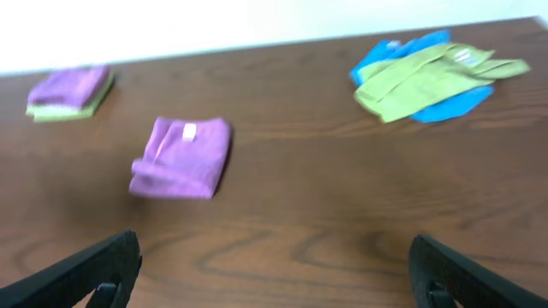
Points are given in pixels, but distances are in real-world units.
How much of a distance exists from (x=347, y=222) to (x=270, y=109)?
281 mm

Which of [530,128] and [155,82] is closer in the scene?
[530,128]

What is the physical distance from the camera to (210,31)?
0.74 metres

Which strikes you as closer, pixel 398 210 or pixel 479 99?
pixel 398 210

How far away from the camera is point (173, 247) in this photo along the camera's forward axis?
1.332 feet

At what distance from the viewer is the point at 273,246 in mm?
385

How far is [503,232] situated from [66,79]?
920 millimetres

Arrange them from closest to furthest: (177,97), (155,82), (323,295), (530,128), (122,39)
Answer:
(323,295) < (530,128) < (177,97) < (155,82) < (122,39)

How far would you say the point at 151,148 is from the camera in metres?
0.51

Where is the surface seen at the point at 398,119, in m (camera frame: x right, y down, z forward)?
(0.230, -0.061, 0.502)

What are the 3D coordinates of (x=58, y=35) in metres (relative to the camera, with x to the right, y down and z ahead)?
(-0.599, -0.330, 0.774)

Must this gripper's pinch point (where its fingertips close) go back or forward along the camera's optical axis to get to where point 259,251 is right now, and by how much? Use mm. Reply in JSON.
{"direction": "forward", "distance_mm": 289}

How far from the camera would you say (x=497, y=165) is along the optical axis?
16.36 inches

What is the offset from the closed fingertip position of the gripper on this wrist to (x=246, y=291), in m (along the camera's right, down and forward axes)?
(-0.032, 0.142, 0.258)

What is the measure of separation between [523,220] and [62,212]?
0.70m

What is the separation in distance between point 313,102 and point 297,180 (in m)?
0.19

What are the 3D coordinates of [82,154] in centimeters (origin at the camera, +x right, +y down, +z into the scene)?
(-38.7, 0.3, 56.5)

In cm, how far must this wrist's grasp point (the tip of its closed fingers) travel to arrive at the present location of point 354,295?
29.3

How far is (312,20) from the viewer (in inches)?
27.63

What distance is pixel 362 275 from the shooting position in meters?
0.34

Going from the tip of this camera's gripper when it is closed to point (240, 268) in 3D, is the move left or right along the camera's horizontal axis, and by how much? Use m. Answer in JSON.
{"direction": "left", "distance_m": 0.042}

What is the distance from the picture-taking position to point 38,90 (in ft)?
2.11

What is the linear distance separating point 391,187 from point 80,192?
0.53 metres

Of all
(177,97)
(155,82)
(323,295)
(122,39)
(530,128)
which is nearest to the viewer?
(323,295)

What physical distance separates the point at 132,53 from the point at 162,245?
625 millimetres

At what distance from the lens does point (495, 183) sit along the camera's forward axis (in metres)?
0.40

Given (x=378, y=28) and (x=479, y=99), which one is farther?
(x=378, y=28)
